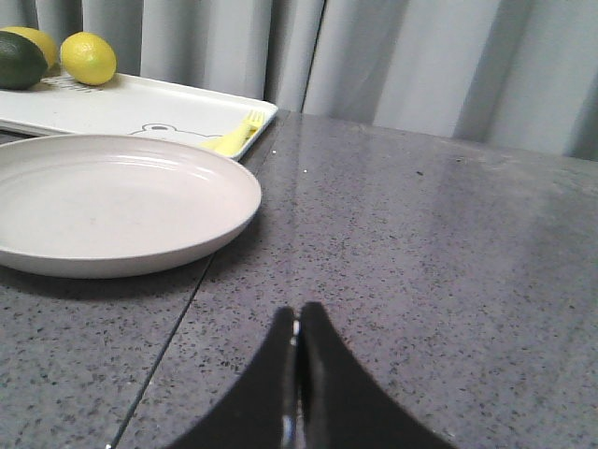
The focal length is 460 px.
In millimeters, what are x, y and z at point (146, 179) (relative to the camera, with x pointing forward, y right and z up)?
(373, -127, 29)

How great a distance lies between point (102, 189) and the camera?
1.145ft

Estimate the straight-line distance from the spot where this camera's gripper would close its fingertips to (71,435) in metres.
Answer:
0.11

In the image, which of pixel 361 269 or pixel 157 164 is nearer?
pixel 361 269

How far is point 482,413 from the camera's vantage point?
7.91 inches

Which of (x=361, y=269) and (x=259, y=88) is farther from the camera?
(x=259, y=88)

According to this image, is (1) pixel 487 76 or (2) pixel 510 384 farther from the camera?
(1) pixel 487 76

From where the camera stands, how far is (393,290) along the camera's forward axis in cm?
28.1

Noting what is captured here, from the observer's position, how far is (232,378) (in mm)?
200

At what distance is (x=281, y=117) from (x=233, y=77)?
89mm

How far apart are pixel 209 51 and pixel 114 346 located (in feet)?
1.72

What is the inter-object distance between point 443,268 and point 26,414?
9.72 inches

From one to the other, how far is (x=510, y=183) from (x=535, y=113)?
0.18 m

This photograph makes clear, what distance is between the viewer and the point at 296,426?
6.6cm

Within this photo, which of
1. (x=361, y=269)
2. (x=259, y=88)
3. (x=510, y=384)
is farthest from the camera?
(x=259, y=88)

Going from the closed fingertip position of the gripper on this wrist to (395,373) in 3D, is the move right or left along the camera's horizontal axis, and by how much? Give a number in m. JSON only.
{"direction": "right", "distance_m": 0.043}

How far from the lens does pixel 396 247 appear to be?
13.09 inches

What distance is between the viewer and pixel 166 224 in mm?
312

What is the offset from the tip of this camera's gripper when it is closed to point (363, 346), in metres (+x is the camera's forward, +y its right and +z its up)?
(0.112, 0.030, -0.034)

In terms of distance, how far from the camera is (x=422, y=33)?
0.60m

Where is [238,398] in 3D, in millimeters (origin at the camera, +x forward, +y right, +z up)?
(75, -10, -30)

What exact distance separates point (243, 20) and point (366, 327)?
494 mm

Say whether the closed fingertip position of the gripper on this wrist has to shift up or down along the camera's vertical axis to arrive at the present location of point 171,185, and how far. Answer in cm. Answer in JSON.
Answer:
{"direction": "up", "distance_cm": 5.5}

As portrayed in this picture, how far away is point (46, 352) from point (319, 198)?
243mm

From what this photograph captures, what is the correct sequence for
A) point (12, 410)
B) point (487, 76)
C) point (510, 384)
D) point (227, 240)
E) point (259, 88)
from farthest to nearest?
point (259, 88) → point (487, 76) → point (227, 240) → point (510, 384) → point (12, 410)

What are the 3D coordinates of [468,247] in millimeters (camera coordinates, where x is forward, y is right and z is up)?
(348, 126, -25)

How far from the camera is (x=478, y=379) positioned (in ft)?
0.72
